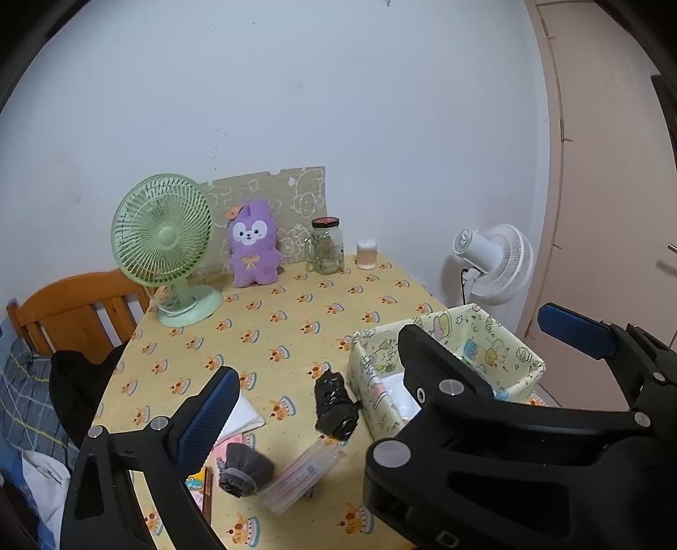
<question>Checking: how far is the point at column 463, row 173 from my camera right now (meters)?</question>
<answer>around 0.779 m</answer>
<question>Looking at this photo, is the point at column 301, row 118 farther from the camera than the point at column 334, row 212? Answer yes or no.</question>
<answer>no</answer>
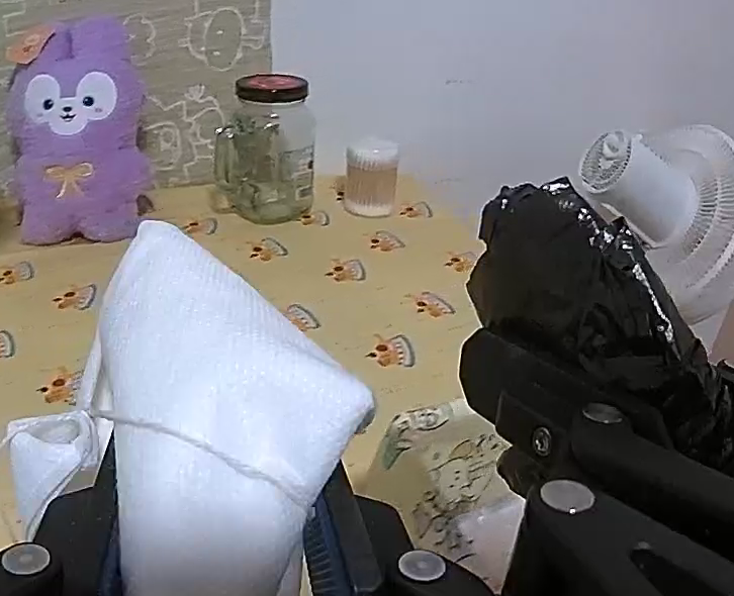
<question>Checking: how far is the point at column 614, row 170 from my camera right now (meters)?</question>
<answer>around 0.730 m</answer>
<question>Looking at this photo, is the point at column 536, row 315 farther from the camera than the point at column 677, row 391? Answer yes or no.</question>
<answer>yes</answer>
